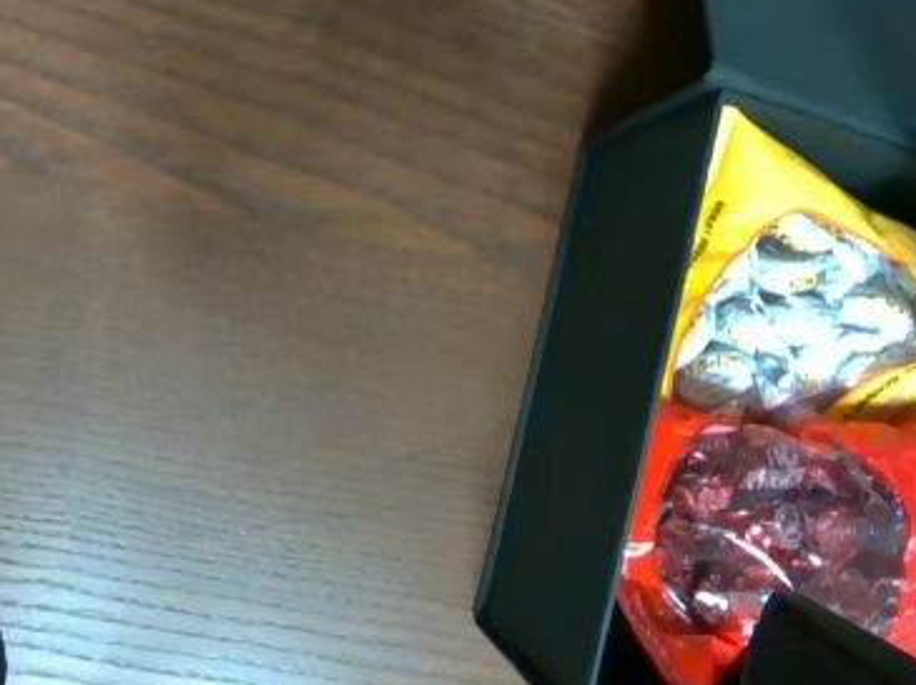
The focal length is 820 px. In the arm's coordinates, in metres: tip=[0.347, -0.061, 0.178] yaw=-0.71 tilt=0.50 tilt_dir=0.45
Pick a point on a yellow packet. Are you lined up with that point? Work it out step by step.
Yellow packet: pixel (849, 319)
Where the gripper would land: (245, 441)
Gap right in the image ≈ 0.179 m
Gap up in the image ≈ 0.043 m
Image right, in the arm's axes = (cos(yaw), sin(yaw)) = (cos(-0.71), sin(-0.71)) = (0.758, -0.652)
Image up, in the arm's axes = (-sin(yaw), cos(yaw)) = (0.652, 0.758)
Move = gap right × image right + gap up × image up = 0.179 × (0.758, -0.652) + 0.043 × (0.652, 0.758) = (0.164, -0.084) m
New position = tip + move = (0.347, -0.061) + (0.164, -0.084) = (0.511, -0.145) m
Length of the move = √(0.164² + (-0.084)²) = 0.184 m
Lined up (within 0.02 m)? 0.184 ≥ 0.02, so no
